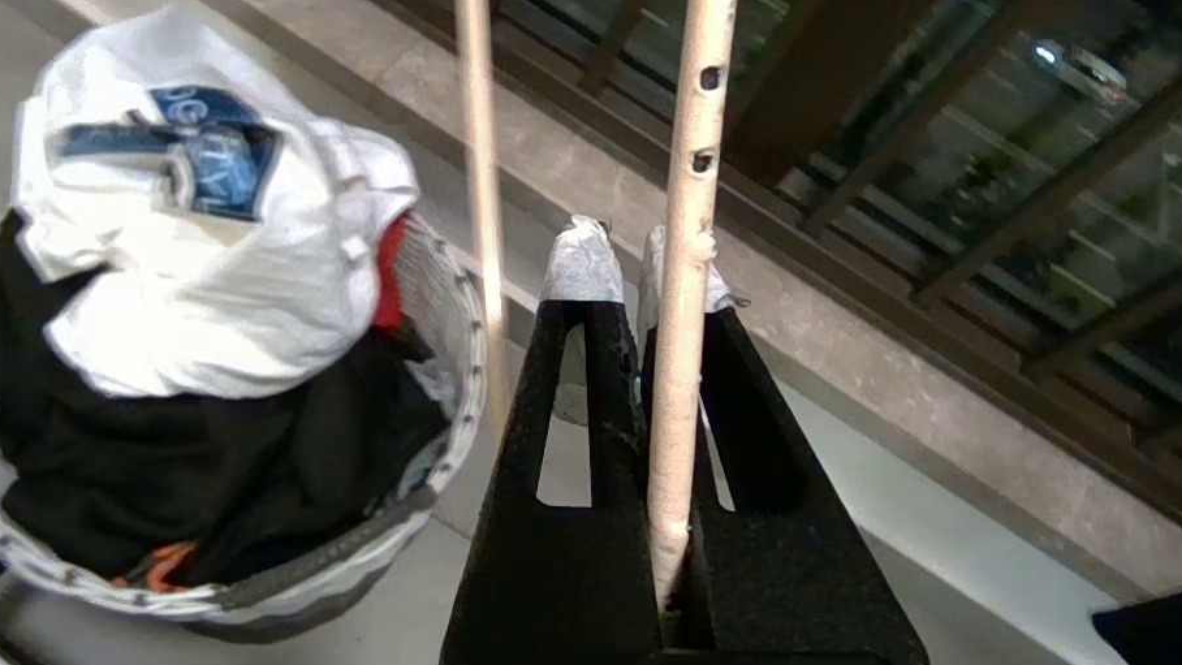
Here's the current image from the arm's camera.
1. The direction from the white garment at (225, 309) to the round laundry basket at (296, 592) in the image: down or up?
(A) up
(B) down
(B)
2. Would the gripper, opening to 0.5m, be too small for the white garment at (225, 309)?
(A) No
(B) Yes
(A)
